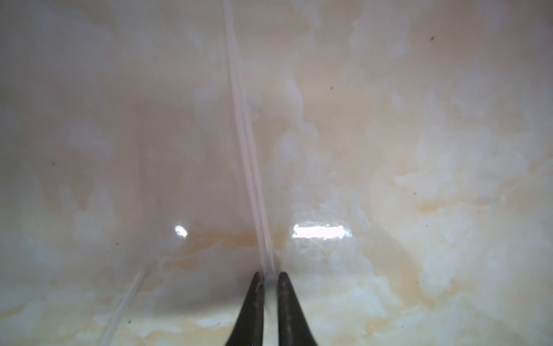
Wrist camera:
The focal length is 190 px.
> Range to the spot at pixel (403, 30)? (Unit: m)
0.080
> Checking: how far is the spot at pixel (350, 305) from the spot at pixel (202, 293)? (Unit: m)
0.081
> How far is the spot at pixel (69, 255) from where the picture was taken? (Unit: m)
0.082
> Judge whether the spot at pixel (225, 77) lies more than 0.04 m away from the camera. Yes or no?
Yes.
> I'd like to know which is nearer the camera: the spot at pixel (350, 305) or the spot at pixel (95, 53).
spot at pixel (95, 53)
